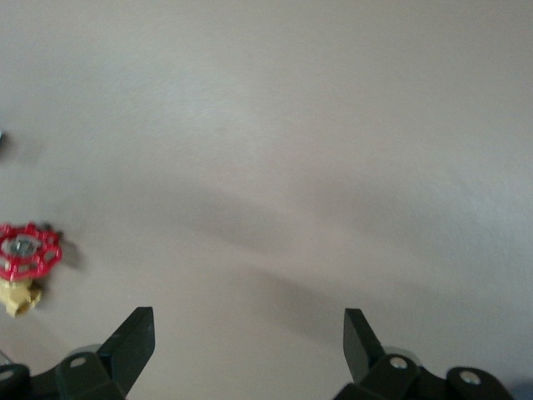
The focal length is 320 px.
left or right of the gripper, the red handwheel valve?
Answer:
left
Along the gripper frame's vertical axis, how far is the red handwheel valve from where the gripper points in centimetres?
Answer:
2.0 up
